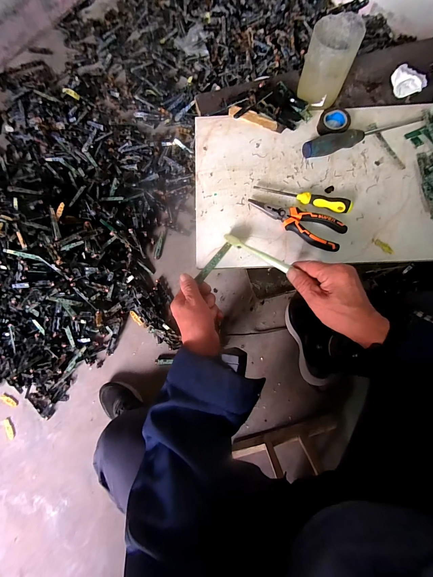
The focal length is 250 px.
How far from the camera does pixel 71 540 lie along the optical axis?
26.53 inches

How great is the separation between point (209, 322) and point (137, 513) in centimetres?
21.4

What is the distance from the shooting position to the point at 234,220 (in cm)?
41.7

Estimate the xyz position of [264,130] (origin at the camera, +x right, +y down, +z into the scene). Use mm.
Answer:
(86, -284, 451)

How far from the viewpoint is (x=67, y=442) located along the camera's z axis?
0.75m

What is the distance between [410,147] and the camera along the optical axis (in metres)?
0.43

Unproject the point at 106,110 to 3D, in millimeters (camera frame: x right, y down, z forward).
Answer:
(-424, -688, 970)

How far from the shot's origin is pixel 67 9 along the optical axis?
3.414ft

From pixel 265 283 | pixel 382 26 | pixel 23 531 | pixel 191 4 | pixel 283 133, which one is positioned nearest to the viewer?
pixel 265 283

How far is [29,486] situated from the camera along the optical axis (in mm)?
710

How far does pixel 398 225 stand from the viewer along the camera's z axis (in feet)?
1.34

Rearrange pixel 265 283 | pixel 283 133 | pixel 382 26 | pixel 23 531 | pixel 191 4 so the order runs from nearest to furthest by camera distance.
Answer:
pixel 265 283 → pixel 283 133 → pixel 23 531 → pixel 382 26 → pixel 191 4

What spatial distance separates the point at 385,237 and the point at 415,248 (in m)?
0.05

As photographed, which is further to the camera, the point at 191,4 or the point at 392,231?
the point at 191,4

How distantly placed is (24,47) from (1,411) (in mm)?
1375

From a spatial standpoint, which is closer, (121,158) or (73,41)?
(121,158)

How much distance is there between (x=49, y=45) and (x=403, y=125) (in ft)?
4.46

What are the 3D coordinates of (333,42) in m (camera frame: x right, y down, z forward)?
(0.189, -0.398, 0.406)

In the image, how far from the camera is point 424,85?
1.484 feet

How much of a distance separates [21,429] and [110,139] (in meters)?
1.01

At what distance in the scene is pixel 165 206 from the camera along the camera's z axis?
2.922 ft

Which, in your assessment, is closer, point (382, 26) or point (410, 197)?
point (410, 197)

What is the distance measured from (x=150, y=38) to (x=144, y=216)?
0.80m
